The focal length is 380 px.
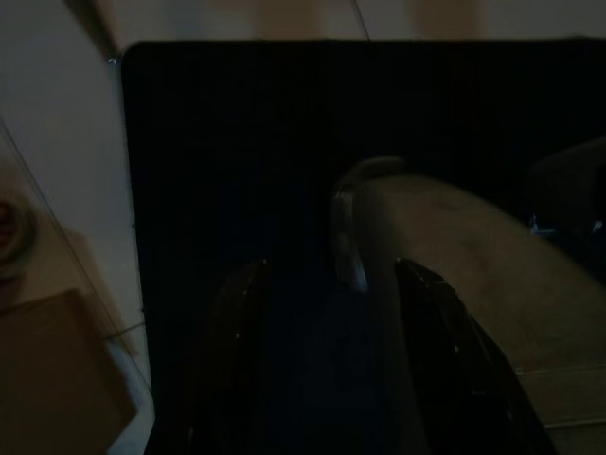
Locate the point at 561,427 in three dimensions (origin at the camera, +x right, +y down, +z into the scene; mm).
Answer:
(60, 46, 88)

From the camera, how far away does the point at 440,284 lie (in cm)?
9.0

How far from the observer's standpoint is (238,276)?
97 mm

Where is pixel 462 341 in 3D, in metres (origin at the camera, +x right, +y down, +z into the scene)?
(0.031, 0.022, 0.075)

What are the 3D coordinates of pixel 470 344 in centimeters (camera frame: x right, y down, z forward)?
(3.2, 2.3, 7.4)

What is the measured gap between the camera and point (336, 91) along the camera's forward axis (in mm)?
451

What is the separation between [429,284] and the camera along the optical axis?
9.0 centimetres

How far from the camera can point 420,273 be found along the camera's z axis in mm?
97

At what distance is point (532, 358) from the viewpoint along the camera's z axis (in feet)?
0.317

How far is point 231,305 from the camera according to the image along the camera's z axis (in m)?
0.083

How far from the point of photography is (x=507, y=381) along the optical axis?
6.9cm

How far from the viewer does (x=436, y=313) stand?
0.082 metres
